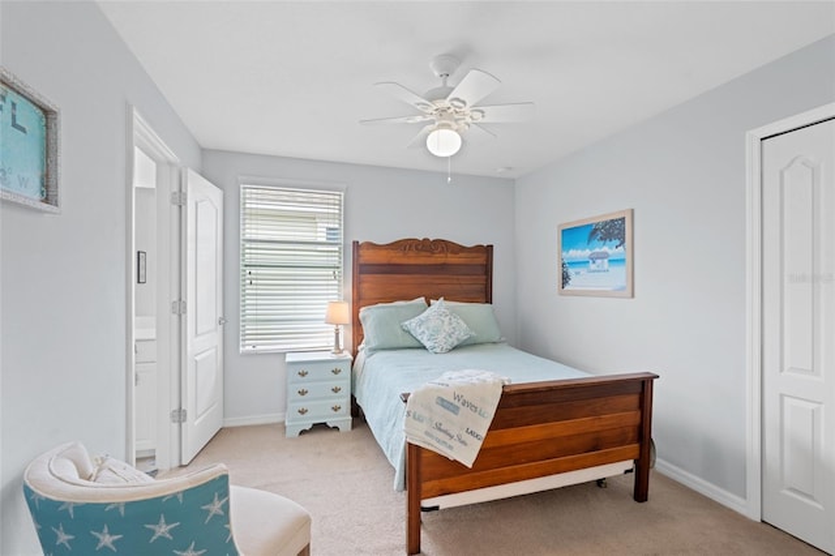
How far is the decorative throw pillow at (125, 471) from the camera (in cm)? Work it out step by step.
Edge pixels: (92, 471), (153, 478)
True span ≈ 20.4 cm
Span in the image = √((153 - 92)² + (478 - 471)²) = 61 px
Focal length ≈ 390 px
Depth = focal length × true span / span in the image = 390 × 20.4 / 61 = 130.4 cm
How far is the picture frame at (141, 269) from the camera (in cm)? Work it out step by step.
Edge pixels: (141, 250), (141, 284)
True span ≈ 29.1 cm
Span in the image = 284 - 250 = 34 px
Depth = focal length × true span / span in the image = 390 × 29.1 / 34 = 333.8 cm
